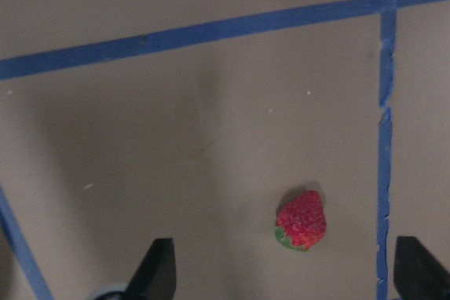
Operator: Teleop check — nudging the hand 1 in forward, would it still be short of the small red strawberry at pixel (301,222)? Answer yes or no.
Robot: yes
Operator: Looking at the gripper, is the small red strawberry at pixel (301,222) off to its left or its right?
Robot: right
